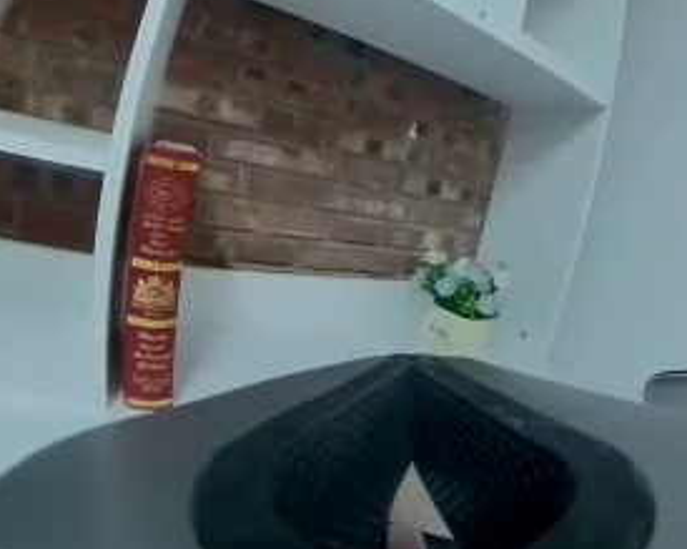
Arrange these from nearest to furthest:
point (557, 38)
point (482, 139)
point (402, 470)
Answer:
1. point (402, 470)
2. point (557, 38)
3. point (482, 139)

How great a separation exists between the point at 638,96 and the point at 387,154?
70.1 centimetres

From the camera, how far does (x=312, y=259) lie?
0.746 meters

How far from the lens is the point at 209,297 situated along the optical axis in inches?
23.86

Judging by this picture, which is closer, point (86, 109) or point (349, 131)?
point (86, 109)

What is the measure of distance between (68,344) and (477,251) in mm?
768

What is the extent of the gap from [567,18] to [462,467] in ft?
2.753

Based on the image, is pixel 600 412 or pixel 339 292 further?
pixel 339 292

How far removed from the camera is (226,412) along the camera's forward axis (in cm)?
8.6

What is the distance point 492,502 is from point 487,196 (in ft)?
2.912

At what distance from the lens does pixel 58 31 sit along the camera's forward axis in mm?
431

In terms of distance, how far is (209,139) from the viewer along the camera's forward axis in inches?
23.11

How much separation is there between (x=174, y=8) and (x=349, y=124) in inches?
15.61

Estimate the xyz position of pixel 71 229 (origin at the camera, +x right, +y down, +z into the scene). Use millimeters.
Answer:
(-420, -50, 534)

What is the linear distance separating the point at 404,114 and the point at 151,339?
1.964 feet

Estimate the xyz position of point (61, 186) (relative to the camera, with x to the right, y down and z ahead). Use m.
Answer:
(-0.429, -0.109, 0.508)

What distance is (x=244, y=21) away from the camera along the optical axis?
1.730 ft

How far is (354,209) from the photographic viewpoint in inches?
29.16

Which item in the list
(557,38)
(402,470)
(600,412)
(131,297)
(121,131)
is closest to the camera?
(600,412)

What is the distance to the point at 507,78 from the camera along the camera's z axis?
1.784 feet

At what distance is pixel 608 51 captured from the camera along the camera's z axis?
49.9cm

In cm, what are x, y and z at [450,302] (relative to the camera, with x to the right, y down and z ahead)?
(18.2, 5.2, 64.8)

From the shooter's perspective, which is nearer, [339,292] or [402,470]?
[402,470]
